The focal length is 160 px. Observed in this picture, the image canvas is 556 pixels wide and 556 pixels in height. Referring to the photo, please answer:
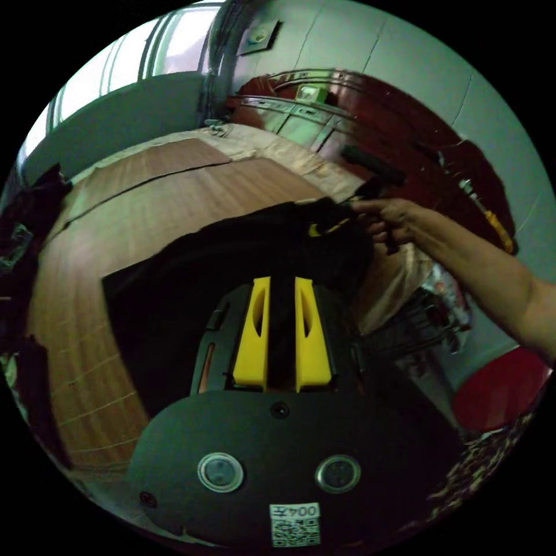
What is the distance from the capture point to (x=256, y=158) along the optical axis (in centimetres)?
80.8

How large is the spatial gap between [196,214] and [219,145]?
2.818ft

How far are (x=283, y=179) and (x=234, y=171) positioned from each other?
0.803 ft

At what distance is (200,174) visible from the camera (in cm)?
61.1

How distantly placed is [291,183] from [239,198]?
0.295 metres

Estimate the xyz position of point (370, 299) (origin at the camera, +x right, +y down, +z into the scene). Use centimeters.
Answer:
(25.4, 4.5, 41.5)

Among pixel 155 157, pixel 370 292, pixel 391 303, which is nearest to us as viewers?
pixel 370 292

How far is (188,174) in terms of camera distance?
593 millimetres

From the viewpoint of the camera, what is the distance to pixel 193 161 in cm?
67.6

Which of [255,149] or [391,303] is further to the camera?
[255,149]

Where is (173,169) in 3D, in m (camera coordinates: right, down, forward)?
(-0.529, -0.562, 0.598)

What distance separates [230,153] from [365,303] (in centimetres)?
107.3

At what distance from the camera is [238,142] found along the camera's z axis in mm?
925

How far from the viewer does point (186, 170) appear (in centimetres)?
61.1

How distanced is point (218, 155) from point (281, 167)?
1.272ft

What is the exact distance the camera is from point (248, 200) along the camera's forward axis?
21.76 inches

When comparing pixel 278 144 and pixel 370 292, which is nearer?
pixel 370 292

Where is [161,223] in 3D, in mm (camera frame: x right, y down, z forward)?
(-369, -185, 417)

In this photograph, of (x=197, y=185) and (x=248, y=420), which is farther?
(x=197, y=185)

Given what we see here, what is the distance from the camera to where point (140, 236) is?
37.8cm

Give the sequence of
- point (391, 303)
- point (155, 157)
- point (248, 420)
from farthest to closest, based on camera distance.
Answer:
point (155, 157) > point (391, 303) > point (248, 420)

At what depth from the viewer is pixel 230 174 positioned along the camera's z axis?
0.649 m

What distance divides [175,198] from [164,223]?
0.482 feet
